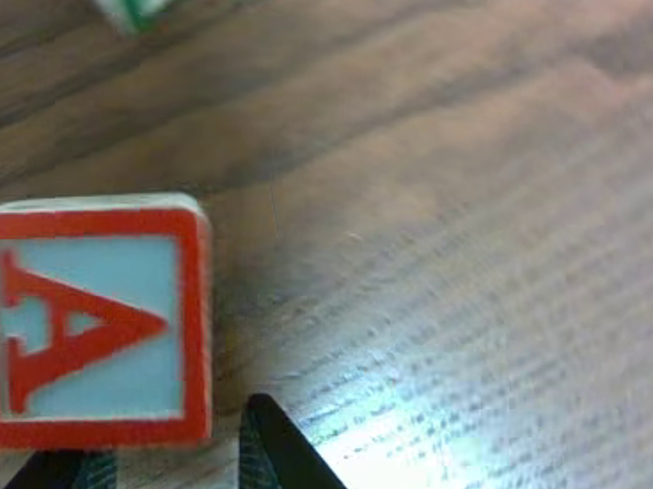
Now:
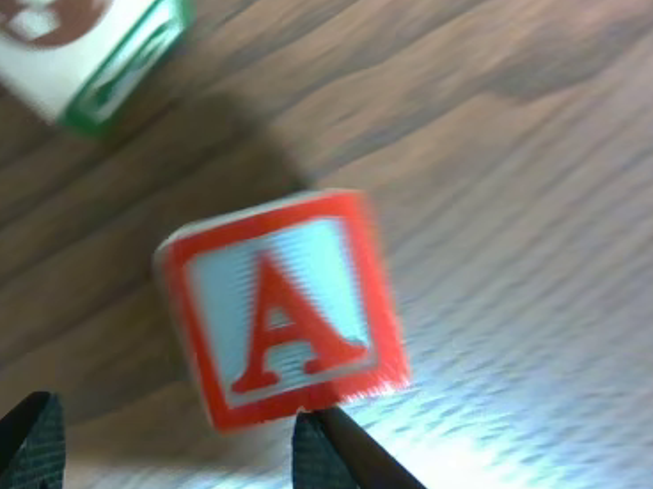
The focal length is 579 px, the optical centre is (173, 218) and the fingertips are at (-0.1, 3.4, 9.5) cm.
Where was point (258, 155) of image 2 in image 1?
[317, 87]
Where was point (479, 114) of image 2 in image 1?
[572, 82]
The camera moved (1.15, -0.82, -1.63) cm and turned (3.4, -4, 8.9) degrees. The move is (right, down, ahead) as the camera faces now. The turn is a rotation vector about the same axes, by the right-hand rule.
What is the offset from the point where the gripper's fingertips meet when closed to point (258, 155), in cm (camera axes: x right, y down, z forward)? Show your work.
Same point in image 1: (317, 87)
Lens distortion: small
With the camera's turn undone = (317, 87) rotated by (-3.4, 4, -8.9) degrees = (339, 97)
Shift in x = 339 − 258 = 81 px
Pixels from centre = 339 − 173 = 166 px
Depth = (focal length × move right − pixels from centre × move ahead) / shift = (579 × 1.15 − 166 × (-1.63)) / 81 = (665.85 − (-270.58)) / 81 = 936.43 / 81 = 11.6 cm
Right of the camera = (x − centre x) × depth / focal length = (258 − 173) × 11.6 / 579 = 1.7 cm
Down from the camera = (y − centre y) × depth / focal length = (155 − 218) × 11.6 / 579 = -1.3 cm
From the fingertips = (right, down, depth) − fingertips = (1.7, -1.3, 11.6) − (-0.1, 3.4, 9.5) = (1.8, -4.7, 2.1) cm
If I closed now, would that point be between the fingertips? no
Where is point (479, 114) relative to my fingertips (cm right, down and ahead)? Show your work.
Same point in image 1: (572, 82)
Lens distortion: small
With the camera's turn undone = (572, 82) rotated by (-3.4, 4, -8.9) degrees = (603, 47)
Shift in x = 603 − 479 = 124 px
Pixels from centre = 603 − 173 = 430 px
Depth = (focal length × move right − pixels from centre × move ahead) / shift = (579 × 1.15 − 430 × (-1.63)) / 124 = (665.85 − (-700.9)) / 124 = 1366.75 / 124 = 11.0 cm
Right of the camera = (x − centre x) × depth / focal length = (479 − 173) × 11.0 / 579 = 5.8 cm
Down from the camera = (y − centre y) × depth / focal length = (114 − 218) × 11.0 / 579 = -2.0 cm
From the fingertips = (right, down, depth) − fingertips = (5.8, -2.0, 11.0) − (-0.1, 3.4, 9.5) = (5.9, -5.4, 1.5) cm
If I closed now, would that point be between the fingertips? no
